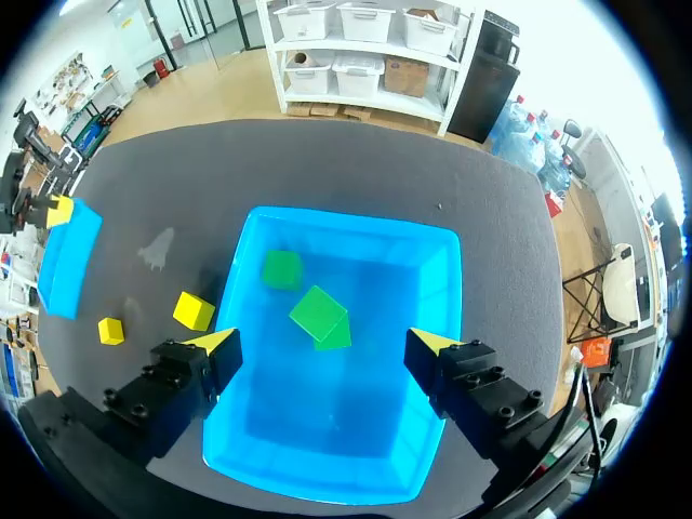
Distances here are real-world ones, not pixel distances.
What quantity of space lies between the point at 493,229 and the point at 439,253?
13.0 centimetres

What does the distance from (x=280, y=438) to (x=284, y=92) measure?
1.673 meters

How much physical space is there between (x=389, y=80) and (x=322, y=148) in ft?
4.309

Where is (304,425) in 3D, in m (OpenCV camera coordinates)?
(-0.026, 0.163, 0.170)

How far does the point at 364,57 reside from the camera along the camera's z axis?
1.034 m

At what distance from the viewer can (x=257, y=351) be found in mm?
196

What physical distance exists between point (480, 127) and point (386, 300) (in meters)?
1.561

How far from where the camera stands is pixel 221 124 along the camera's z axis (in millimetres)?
335

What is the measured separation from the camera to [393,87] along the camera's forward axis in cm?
115.7

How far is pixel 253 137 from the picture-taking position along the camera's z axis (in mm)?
310

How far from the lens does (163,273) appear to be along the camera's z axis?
0.237 m

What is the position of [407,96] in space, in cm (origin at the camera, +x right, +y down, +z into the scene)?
(48.8, -102.1, 118.5)

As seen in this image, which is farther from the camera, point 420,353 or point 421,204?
point 421,204

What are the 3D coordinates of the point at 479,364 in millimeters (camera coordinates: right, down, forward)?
(55, 42, 65)

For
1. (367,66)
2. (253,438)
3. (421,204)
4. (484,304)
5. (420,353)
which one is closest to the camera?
(420,353)

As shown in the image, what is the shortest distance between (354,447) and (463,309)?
0.177 metres

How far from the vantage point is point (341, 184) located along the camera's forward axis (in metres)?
0.266

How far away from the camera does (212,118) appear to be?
4.889 feet

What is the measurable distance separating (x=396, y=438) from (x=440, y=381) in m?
0.151

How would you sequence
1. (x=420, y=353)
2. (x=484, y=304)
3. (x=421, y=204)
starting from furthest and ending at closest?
(x=421, y=204)
(x=484, y=304)
(x=420, y=353)

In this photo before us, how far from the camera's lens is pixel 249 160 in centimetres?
29.2

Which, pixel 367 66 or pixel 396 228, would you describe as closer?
pixel 396 228

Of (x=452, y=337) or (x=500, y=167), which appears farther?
(x=500, y=167)
